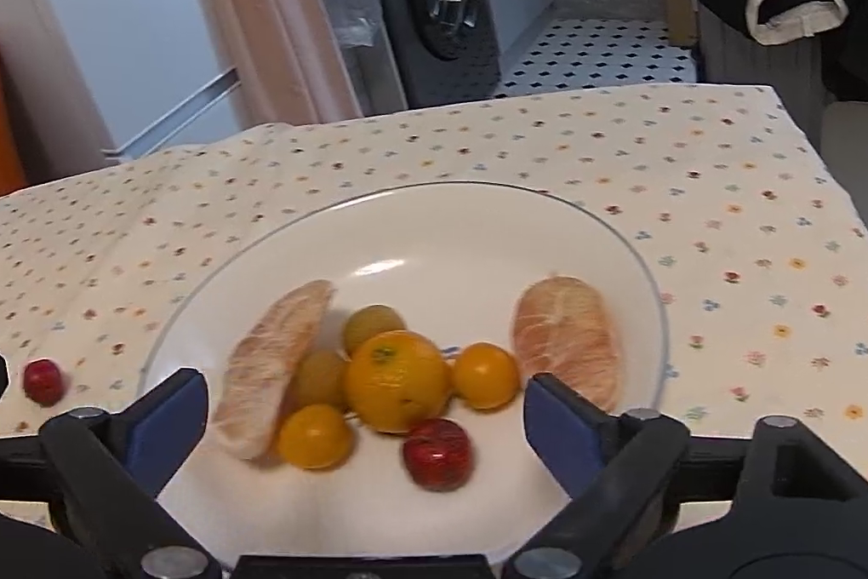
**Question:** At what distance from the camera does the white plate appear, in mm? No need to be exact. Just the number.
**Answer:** 300

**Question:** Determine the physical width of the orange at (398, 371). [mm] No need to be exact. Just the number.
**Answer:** 39

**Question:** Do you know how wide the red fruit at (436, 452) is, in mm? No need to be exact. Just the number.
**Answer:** 24

